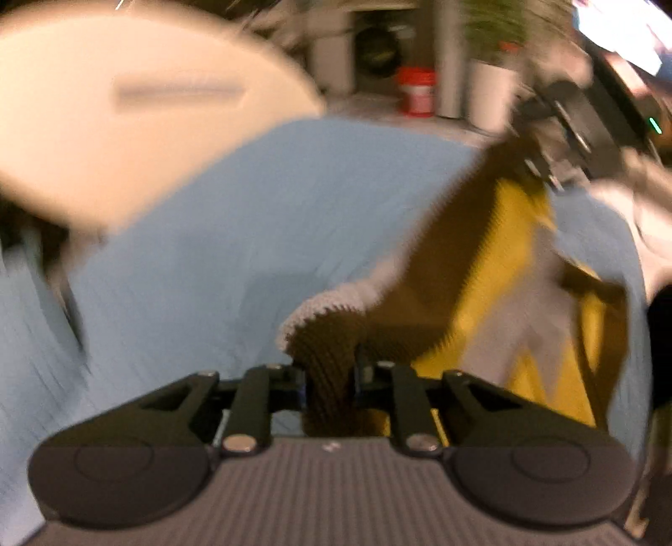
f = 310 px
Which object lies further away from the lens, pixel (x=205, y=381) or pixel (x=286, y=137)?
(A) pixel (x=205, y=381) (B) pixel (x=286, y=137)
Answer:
B
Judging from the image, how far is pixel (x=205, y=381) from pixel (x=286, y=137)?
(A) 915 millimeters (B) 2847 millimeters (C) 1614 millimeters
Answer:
A
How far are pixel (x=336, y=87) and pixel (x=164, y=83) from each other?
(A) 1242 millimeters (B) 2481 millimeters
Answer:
B
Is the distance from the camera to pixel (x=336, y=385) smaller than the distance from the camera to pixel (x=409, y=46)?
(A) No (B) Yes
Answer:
B
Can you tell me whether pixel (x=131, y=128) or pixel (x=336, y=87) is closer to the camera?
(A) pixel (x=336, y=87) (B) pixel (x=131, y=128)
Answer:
B
